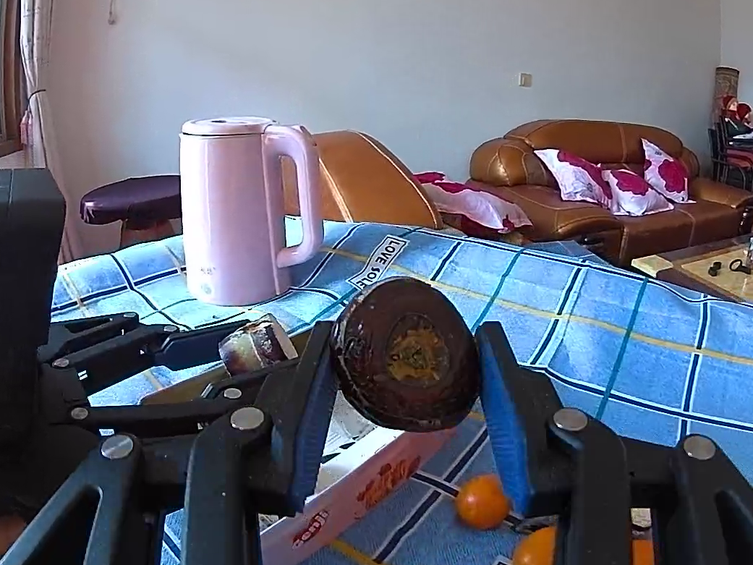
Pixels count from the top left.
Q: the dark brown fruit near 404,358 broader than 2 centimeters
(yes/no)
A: yes
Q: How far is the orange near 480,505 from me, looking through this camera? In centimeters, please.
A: It's 22.1 centimeters away.
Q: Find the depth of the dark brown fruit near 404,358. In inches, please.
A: About 4.0 inches.
